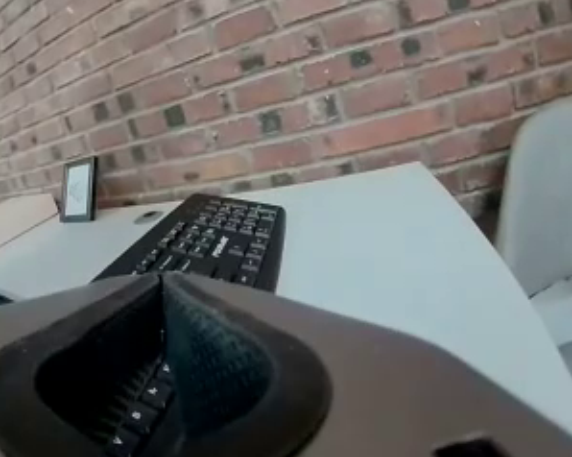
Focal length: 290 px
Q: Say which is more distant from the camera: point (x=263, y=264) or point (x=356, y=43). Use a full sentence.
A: From the camera's viewpoint, the farther of point (x=263, y=264) and point (x=356, y=43) is point (x=356, y=43).
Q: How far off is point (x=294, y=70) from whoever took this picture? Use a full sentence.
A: Point (x=294, y=70) appears at a camera distance of 453 millimeters.
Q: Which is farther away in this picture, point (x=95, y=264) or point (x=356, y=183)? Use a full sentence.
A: Of point (x=95, y=264) and point (x=356, y=183), the more distant from the viewpoint is point (x=356, y=183).
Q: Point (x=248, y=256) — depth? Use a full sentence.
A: Seen from the camera, point (x=248, y=256) lies at a depth of 301 millimeters.
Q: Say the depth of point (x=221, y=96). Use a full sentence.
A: The depth of point (x=221, y=96) is 480 millimeters.
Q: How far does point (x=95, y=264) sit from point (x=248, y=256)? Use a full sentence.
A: The distance of point (x=248, y=256) from point (x=95, y=264) is about 275 millimeters.
